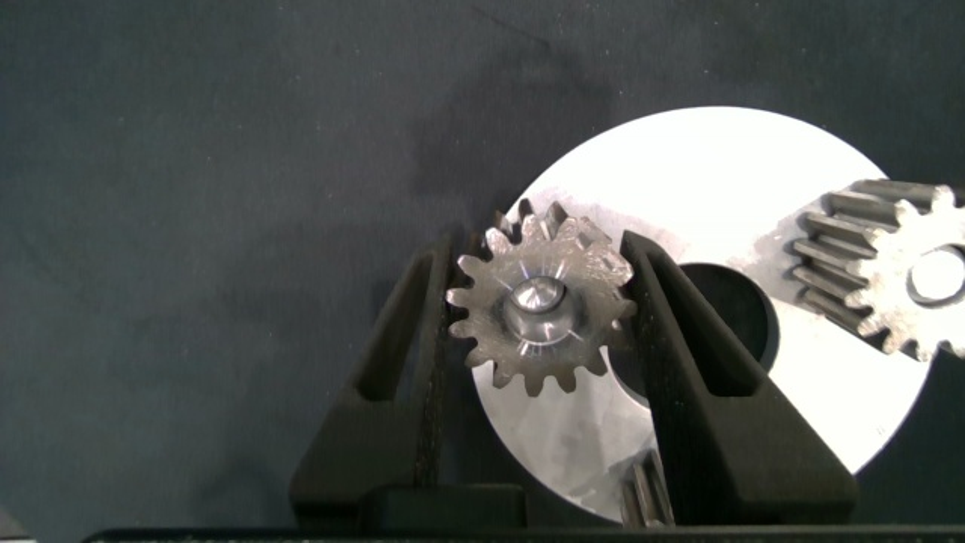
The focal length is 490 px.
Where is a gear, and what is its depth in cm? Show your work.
Pixel: (548, 306)
Edge pixels: (496, 384), (584, 218)
Apparent size = √((584 - 496)² + (384 - 218)²) = 188 px
Actual size ≈ 4.1 cm
Depth = focal length · actual size / apparent size = 490 · 4.1 / 188 = 10.7 cm
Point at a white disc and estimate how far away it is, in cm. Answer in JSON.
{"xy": [701, 178], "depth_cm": 13.8}
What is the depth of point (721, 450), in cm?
6.8
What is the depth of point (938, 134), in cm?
13.5
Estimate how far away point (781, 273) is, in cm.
14.2
